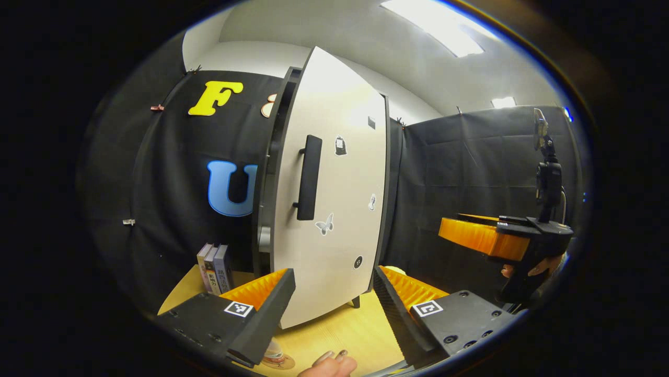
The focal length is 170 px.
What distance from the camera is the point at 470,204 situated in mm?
865

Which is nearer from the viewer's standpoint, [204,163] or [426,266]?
[204,163]

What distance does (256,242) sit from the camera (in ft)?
1.23

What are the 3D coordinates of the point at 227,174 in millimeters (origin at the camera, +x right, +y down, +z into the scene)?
(-543, -99, 733)

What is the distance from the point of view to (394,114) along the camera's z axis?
4.463 ft

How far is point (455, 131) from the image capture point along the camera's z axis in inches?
38.65

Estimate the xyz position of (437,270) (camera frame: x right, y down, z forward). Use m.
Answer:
(0.784, 0.673, 0.937)

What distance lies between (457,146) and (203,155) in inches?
65.51

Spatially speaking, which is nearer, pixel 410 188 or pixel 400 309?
pixel 400 309

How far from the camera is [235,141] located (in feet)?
2.48

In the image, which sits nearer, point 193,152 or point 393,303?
point 393,303

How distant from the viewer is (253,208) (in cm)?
37.7

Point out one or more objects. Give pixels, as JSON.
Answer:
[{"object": "coaster", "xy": [285, 362]}]

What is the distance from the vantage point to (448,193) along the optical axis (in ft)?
3.35

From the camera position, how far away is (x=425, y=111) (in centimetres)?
152.4

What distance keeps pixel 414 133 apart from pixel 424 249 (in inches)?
45.01

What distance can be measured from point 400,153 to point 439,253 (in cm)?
101.1

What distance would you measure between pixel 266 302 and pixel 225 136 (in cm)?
93.3
